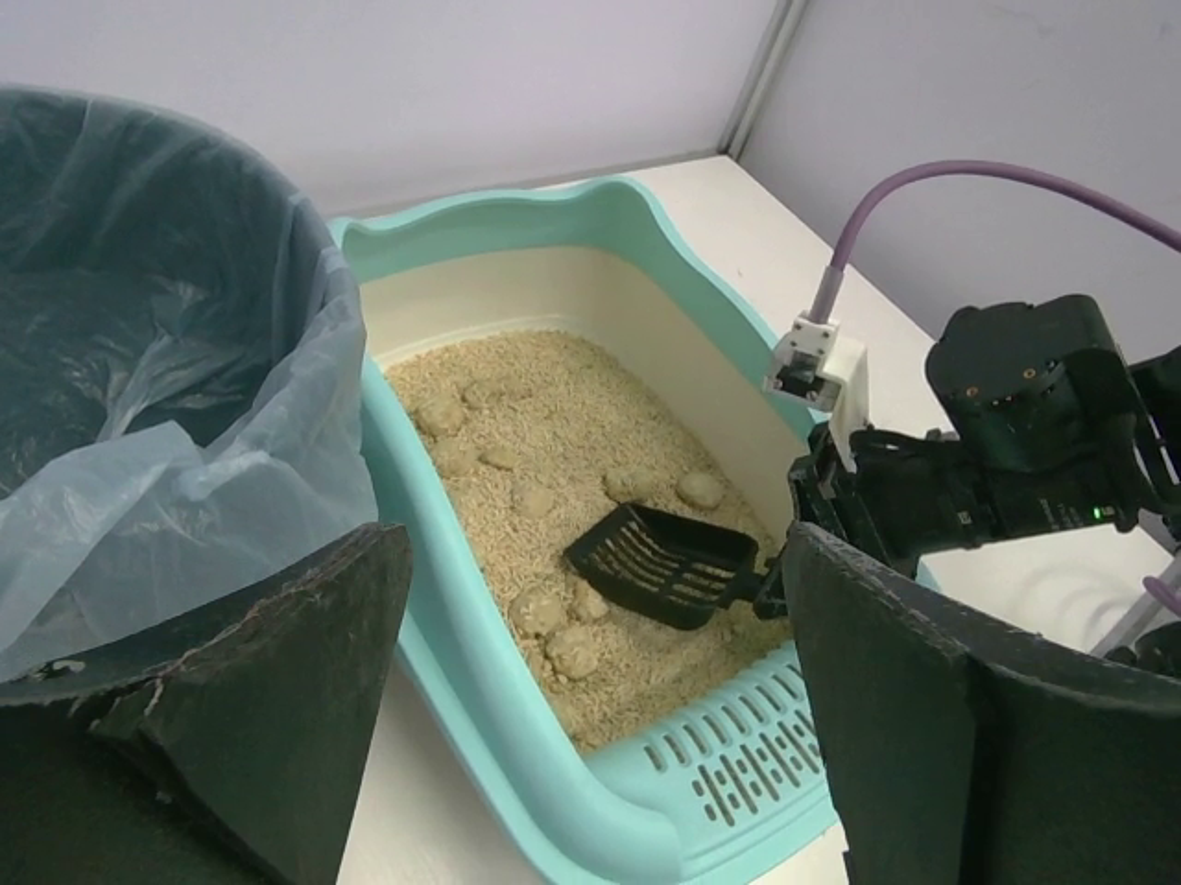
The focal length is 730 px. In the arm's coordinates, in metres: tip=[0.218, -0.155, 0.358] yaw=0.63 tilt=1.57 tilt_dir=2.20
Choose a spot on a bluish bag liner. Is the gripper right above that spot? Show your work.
Bluish bag liner: pixel (181, 330)
Spot straight below the gripper: (442, 857)
Gap right in the picture: about -0.176 m
Gap up in the picture: about 0.194 m
Picture right, in the arm's axes = (cos(yaw), sin(yaw)) = (cos(0.63), sin(0.63)) = (0.808, 0.589)
Picture up, in the arm's axes = (-sin(yaw), cos(yaw)) = (-0.589, 0.808)
Move = gap right * picture right + gap up * picture up = -0.176 * (0.808, 0.589) + 0.194 * (-0.589, 0.808) = (-0.256, 0.053) m
Target = tip + move = (0.218, -0.155) + (-0.256, 0.053) = (-0.038, -0.102) m
Distance to move = sqrt((-0.256)^2 + 0.053^2) = 0.261 m
Lined up (within 0.02 m)? 0.261 >= 0.02, so no
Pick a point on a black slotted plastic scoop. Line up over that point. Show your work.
Black slotted plastic scoop: pixel (670, 566)
Spot straight below the gripper: (442, 857)
Gap right in the picture: about 0.133 m
Gap up in the picture: about 0.190 m
Picture right, in the arm's axes = (cos(yaw), sin(yaw)) = (cos(0.63), sin(0.63)) = (0.808, 0.589)
Picture up, in the arm's axes = (-sin(yaw), cos(yaw)) = (-0.589, 0.808)
Move = gap right * picture right + gap up * picture up = 0.133 * (0.808, 0.589) + 0.190 * (-0.589, 0.808) = (-0.004, 0.232) m
Target = tip + move = (0.218, -0.155) + (-0.004, 0.232) = (0.214, 0.077) m
Distance to move = sqrt((-0.004)^2 + 0.232^2) = 0.232 m
Already lined up (within 0.02 m)? 0.232 >= 0.02, so no
